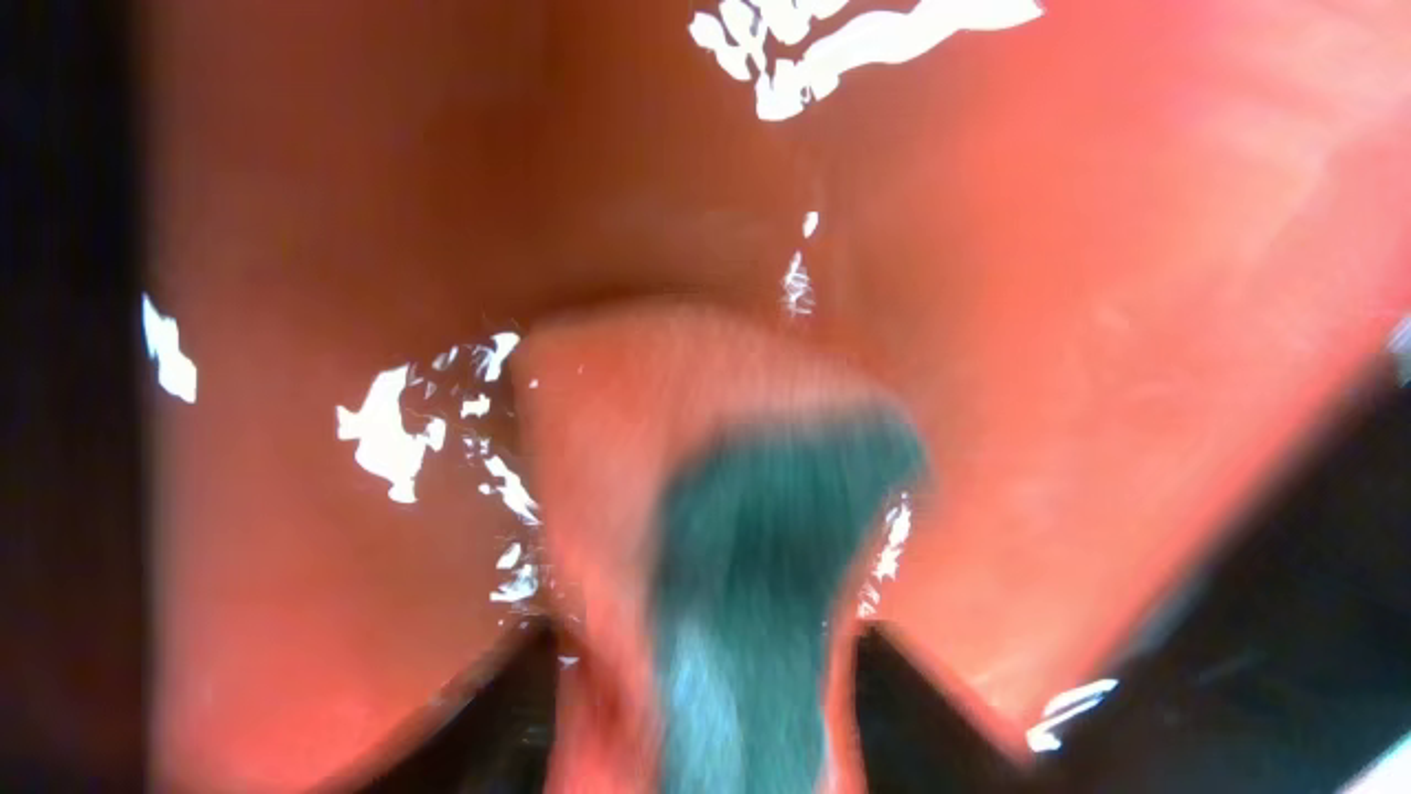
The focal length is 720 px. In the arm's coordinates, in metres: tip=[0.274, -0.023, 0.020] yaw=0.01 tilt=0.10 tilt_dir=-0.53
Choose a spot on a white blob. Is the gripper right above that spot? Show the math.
White blob: pixel (159, 327)
Where the gripper would land: (702, 652)
Gap right in the image ≈ -0.070 m
Gap up in the image ≈ 0.039 m
Image right, in the arm's axes = (cos(yaw), sin(yaw)) = (cos(0.01), sin(0.01)) = (1.000, 0.010)
Image up, in the arm's axes = (-sin(yaw), cos(yaw)) = (-0.010, 1.000)
Move = gap right × image right + gap up × image up = -0.070 × (1.000, 0.010) + 0.039 × (-0.010, 1.000) = (-0.070, 0.038) m
Goal = tip + move = (0.274, -0.023) + (-0.070, 0.038) = (0.204, 0.015) m
Length of the move = √((-0.070)² + 0.038²) = 0.080 m
Lined up (within 0.02 m)? 0.080 ≥ 0.02, so no
